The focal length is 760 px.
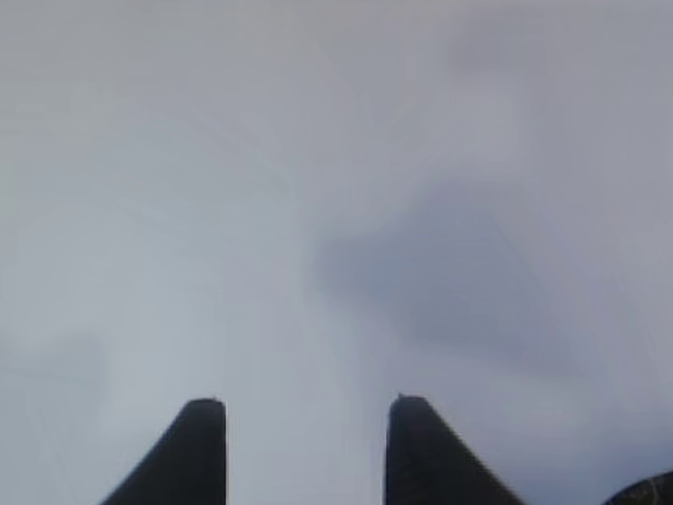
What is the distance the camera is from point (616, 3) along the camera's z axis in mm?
324

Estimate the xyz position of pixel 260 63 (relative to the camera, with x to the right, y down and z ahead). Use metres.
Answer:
(-0.031, -0.078, 0.317)

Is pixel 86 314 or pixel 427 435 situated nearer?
pixel 427 435

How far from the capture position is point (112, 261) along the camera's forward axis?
299 mm

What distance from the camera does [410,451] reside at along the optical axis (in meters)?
0.10

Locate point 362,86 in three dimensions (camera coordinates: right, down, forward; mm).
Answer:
(10, -68, 315)

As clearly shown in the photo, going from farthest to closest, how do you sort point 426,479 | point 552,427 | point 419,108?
1. point 419,108
2. point 552,427
3. point 426,479

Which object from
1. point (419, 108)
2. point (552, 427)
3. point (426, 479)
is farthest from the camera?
point (419, 108)

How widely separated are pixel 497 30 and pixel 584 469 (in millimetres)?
175

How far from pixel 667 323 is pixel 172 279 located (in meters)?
0.19

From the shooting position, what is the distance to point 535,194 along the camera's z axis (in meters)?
0.31

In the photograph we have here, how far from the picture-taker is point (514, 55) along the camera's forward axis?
12.55 inches

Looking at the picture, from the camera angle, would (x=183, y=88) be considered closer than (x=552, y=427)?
No

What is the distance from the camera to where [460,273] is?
0.30 meters

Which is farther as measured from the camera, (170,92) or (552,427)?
(170,92)

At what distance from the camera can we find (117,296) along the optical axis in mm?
296

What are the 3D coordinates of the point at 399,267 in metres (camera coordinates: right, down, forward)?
(0.024, 0.006, 0.300)

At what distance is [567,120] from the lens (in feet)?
1.03

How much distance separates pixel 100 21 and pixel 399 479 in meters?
0.27

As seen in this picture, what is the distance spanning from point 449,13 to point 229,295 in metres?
0.15

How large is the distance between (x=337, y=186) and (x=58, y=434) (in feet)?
0.47

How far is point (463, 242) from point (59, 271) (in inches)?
6.26

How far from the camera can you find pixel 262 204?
304 mm
